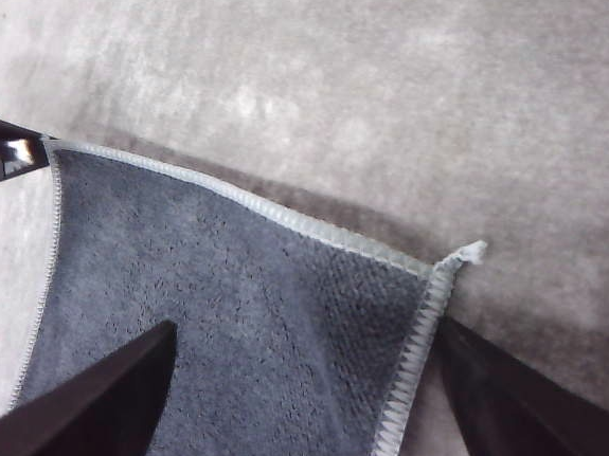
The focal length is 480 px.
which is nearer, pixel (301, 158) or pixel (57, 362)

Looking at pixel (301, 158) and pixel (57, 362), the camera sits closer to pixel (301, 158).

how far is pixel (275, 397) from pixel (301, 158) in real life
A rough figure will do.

As the crow flies, pixel (301, 158) to pixel (275, 397) is 8 centimeters.

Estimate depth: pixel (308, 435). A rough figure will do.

Pixel (308, 435) has a depth from the camera of 15 centimeters.

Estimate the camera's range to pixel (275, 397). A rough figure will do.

From the viewpoint of this photo, pixel (275, 397) is 16 centimeters away.

